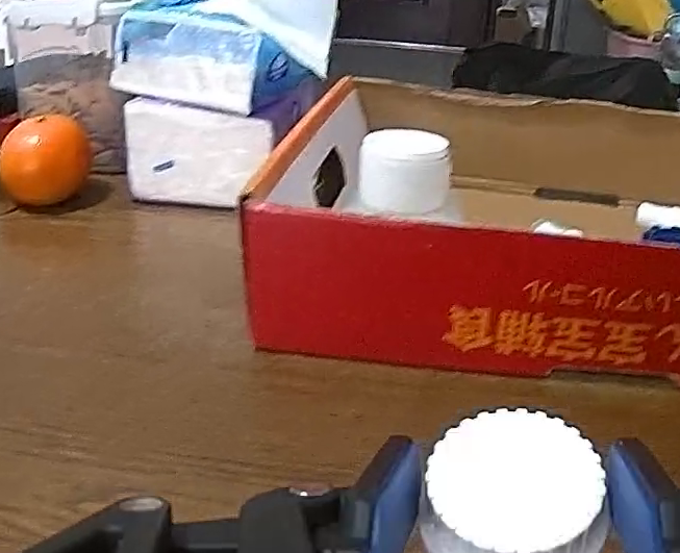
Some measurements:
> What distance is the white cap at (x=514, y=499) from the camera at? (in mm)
~127 millimeters
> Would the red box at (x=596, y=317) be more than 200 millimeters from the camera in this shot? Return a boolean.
true
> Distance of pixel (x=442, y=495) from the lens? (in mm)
~130 millimeters
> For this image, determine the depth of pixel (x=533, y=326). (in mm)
~306 millimeters
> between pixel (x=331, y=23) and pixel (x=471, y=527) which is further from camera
pixel (x=331, y=23)
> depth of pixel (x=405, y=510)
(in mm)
~120 millimeters
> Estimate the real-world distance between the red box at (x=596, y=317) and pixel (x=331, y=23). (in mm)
~281 millimeters
